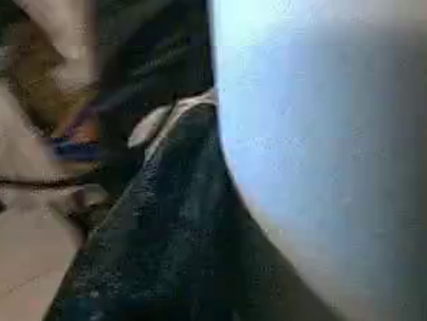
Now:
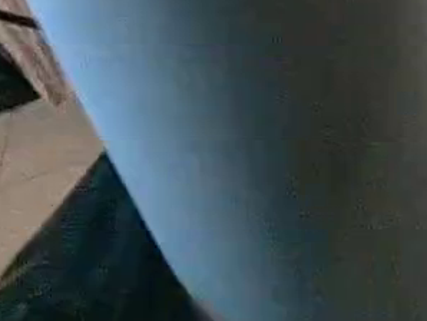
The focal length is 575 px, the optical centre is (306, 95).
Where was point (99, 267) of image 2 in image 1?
on the gripper
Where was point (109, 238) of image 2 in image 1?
on the gripper
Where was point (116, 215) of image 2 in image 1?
on the gripper
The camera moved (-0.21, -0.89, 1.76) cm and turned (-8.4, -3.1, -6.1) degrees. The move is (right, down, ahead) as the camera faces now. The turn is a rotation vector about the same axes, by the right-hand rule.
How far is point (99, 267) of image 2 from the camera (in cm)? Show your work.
Match in image 1: it moves with the camera, so can't triangulate
Depth ≈ 6.1 cm
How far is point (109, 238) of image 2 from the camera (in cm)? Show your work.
Match in image 1: it moves with the camera, so can't triangulate
Depth ≈ 6.4 cm
